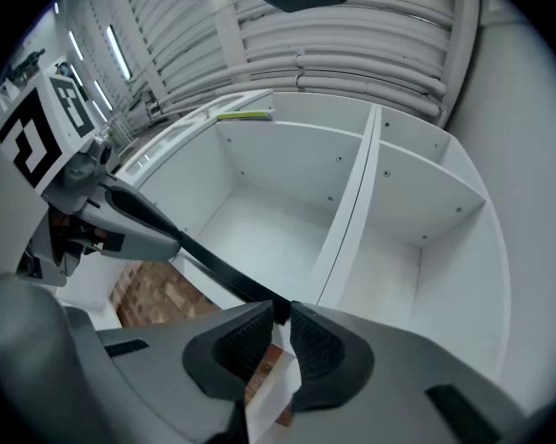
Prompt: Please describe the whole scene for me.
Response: A white unit with open, mostly empty compartments fills the middle of the view, with a yellow-green item resting near its upper left. Grey gripper fingers with black tips reach in from the bottom, and another device bearing a black-and-white square marker is on the left. Behind are a pale ribbed surface and some bright strip lights, and a patch of brick-patterned surface shows lower down.

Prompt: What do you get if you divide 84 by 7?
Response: Dividing 84 by 7 gives 12.

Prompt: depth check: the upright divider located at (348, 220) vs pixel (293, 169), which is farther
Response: pixel (293, 169)

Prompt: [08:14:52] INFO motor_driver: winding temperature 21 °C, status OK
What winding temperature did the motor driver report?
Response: 21 °C

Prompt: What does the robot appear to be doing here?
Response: It seems to be handling a dark strap-like or rod-like item with its gripper in front of a white shelving unit.

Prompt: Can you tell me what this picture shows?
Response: It shows a wide-angle view past a gripper's dark-tipped fingers toward a white unit with open compartments, with another robotic arm or gripper on the left.

